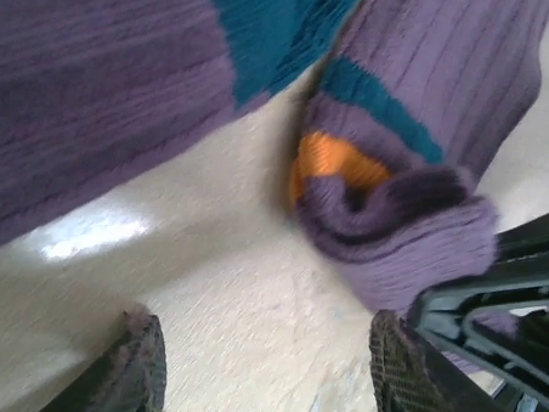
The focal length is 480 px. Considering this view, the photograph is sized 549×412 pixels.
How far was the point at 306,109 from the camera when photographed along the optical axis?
107mm

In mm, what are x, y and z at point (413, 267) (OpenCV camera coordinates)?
(34, 15, 117)

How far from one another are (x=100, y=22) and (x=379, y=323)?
7.1 centimetres

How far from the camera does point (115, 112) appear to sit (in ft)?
0.214

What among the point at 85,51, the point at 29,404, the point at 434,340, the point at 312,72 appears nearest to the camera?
the point at 85,51

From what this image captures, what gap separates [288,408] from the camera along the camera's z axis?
146mm

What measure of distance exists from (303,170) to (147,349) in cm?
4.8

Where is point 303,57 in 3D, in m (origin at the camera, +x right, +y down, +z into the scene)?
(0.005, -0.028, 0.089)

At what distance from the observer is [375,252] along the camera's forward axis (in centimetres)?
10.9

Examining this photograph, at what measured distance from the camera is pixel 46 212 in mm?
66

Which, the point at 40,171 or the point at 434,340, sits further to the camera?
the point at 434,340

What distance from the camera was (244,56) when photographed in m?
0.077

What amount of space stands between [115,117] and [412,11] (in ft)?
0.280

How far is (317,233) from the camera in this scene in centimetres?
10.9

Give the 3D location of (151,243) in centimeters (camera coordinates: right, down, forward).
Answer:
(-2.3, 0.7, 9.0)

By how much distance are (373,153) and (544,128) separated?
0.172 metres

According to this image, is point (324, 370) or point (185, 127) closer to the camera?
point (185, 127)

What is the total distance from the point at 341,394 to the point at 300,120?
0.345 feet

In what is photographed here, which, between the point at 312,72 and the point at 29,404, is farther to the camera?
the point at 312,72

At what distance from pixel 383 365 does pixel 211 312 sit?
3.9cm

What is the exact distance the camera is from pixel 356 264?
0.111 metres

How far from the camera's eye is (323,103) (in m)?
0.104

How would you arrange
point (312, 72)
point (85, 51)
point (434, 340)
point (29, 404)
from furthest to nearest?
point (434, 340), point (312, 72), point (29, 404), point (85, 51)
